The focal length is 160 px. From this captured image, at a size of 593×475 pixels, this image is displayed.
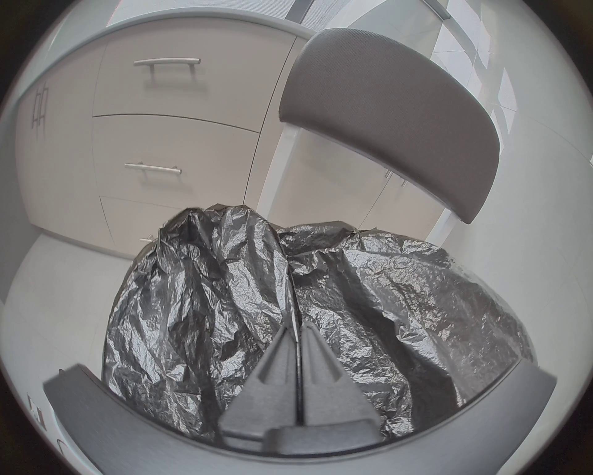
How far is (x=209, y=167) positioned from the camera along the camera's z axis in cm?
31.4

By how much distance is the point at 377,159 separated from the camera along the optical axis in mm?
211

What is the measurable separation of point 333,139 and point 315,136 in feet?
0.437

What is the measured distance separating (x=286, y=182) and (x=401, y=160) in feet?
0.837

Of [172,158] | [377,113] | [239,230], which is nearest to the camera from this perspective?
[239,230]

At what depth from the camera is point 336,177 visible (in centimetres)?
39.3

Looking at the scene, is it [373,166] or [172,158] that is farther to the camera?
[373,166]

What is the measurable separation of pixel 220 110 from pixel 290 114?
0.554ft

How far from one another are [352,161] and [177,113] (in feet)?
1.363

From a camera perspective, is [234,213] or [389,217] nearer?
[234,213]

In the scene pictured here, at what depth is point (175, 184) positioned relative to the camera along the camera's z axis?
31.6cm

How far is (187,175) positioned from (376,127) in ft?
1.265

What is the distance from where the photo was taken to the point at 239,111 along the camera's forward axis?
0.837 ft

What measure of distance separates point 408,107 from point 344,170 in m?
0.234

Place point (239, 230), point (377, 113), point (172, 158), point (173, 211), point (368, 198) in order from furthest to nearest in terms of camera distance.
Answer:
point (368, 198) > point (173, 211) > point (172, 158) > point (377, 113) > point (239, 230)

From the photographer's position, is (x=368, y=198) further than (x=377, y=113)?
Yes

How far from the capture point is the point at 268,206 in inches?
10.87

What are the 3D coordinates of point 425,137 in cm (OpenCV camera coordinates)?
(18.4, -14.4, 16.7)

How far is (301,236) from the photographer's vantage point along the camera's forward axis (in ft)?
0.542

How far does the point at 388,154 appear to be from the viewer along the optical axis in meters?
0.198

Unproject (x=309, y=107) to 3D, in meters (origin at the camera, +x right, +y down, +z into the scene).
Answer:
(0.017, -0.178, 0.180)

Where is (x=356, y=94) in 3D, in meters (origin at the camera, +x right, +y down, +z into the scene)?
(0.079, -0.190, 0.160)

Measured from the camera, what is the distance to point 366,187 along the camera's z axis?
1.407 ft
